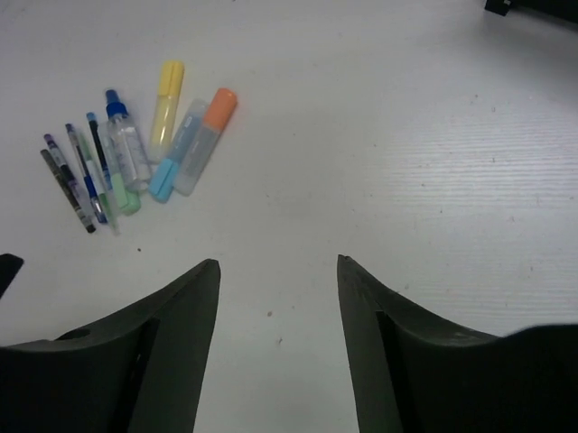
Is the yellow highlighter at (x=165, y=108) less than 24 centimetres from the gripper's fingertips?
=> No.
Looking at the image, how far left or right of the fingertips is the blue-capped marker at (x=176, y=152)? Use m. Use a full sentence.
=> The side-to-side move that centers the gripper on the blue-capped marker at (x=176, y=152) is 0.117 metres to the left.
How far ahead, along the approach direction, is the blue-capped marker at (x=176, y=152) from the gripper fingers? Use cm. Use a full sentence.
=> To be level with the blue-capped marker at (x=176, y=152), the gripper must still advance 22.2 centimetres.
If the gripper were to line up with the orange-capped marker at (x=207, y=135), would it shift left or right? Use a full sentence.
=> The lateral correction needed for the orange-capped marker at (x=207, y=135) is to the left.
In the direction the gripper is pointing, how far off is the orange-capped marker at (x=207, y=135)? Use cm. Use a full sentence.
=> The approach depth from the fingertips to the orange-capped marker at (x=207, y=135) is about 23.8 centimetres.
